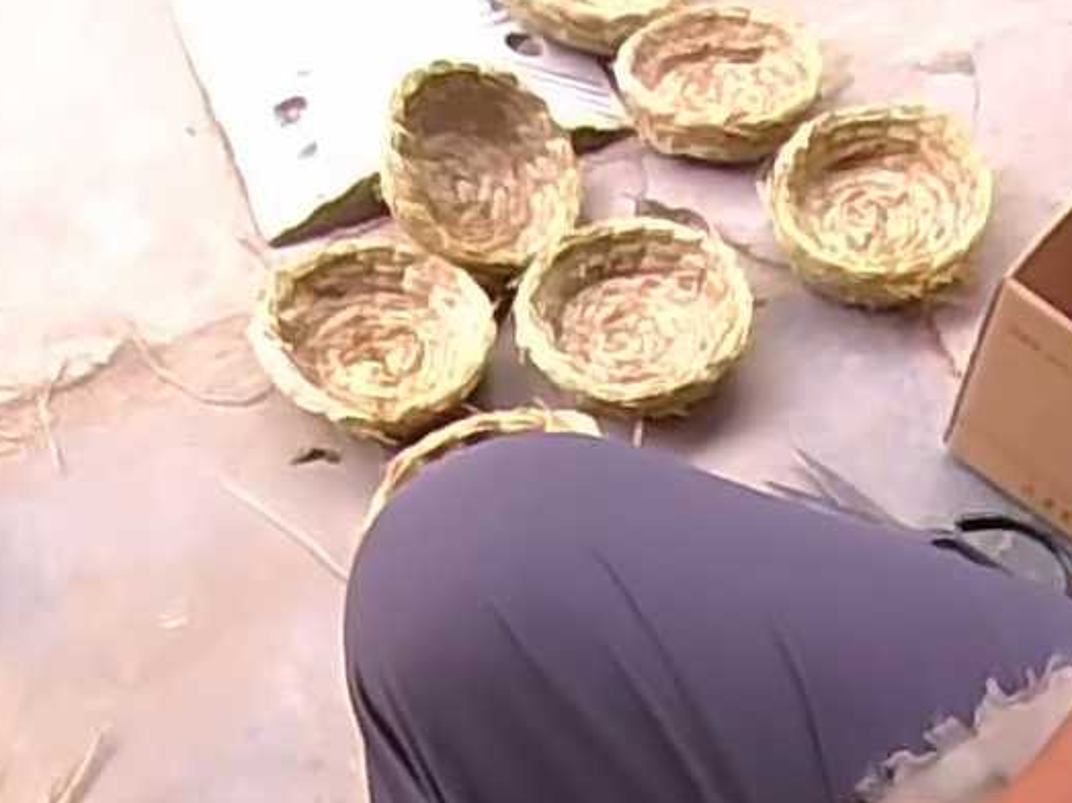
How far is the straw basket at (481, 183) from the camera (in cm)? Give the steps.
Edge pixels: (482, 64), (482, 279)
Actual span: about 17.0 cm
Span in the image = 279 - 64 = 215 px
Focal length: about 1410 px
Depth = focal length * actual span / span in the image = 1410 * 17.0 / 215 = 111.5 cm
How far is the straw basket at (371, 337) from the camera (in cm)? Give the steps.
Edge pixels: (249, 337), (496, 337)
Actual span: about 18.8 cm
Span in the image = 496 - 249 = 247 px
Depth = focal length * actual span / span in the image = 1410 * 18.8 / 247 = 107.3 cm
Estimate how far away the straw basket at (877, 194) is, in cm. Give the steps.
Edge pixels: (764, 200), (992, 200)
Actual span: about 18.4 cm
Span in the image = 992 - 764 = 228 px
Depth = focal length * actual span / span in the image = 1410 * 18.4 / 228 = 113.8 cm
